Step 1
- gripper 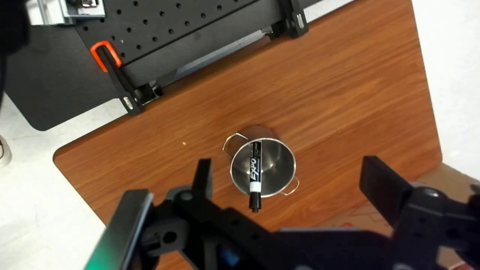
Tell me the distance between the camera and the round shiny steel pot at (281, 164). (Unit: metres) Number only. 0.450
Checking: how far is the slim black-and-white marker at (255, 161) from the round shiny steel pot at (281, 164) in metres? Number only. 0.057
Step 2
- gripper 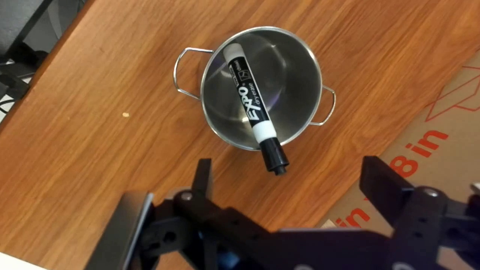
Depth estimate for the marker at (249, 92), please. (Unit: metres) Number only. 0.223
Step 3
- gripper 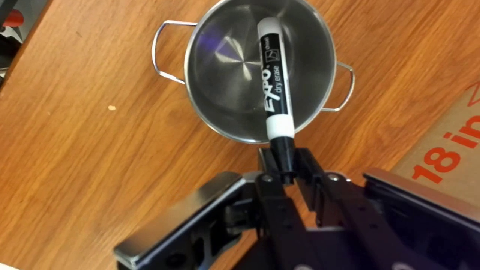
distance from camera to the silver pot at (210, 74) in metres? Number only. 0.230
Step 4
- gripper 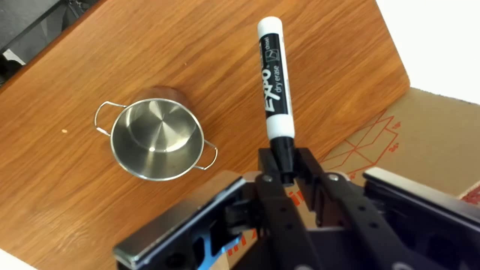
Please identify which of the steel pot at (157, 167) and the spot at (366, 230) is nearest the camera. spot at (366, 230)
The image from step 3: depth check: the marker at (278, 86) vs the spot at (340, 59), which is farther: spot at (340, 59)
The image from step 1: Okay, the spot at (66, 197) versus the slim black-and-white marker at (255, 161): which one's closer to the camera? slim black-and-white marker at (255, 161)
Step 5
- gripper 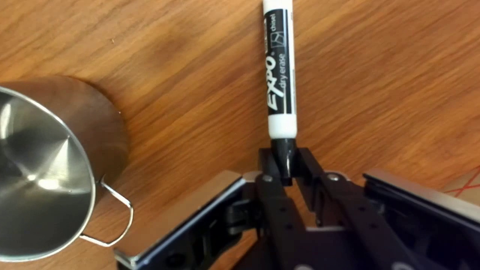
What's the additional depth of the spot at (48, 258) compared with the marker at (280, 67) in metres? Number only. 0.074
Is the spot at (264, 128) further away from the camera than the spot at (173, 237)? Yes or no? Yes
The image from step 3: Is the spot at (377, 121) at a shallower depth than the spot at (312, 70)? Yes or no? No
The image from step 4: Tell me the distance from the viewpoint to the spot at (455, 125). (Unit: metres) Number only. 0.325
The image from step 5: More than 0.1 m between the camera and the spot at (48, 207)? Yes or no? Yes
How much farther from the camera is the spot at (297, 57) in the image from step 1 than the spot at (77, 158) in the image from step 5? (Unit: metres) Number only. 0.213
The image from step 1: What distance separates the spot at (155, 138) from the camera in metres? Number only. 0.433
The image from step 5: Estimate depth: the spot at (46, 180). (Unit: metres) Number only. 0.206
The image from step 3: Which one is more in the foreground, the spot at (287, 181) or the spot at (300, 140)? spot at (287, 181)
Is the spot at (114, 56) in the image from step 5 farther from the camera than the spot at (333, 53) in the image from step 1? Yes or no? No
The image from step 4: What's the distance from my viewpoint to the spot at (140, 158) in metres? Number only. 0.329
